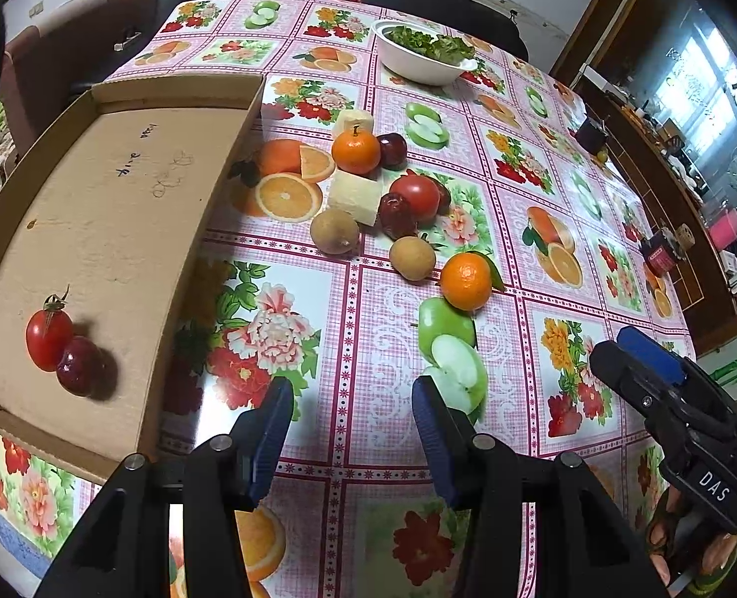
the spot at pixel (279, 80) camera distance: 264 mm
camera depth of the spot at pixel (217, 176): 143 mm
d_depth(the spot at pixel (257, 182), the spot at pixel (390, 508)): 69 mm
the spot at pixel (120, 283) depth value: 135 mm
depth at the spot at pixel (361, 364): 160 mm
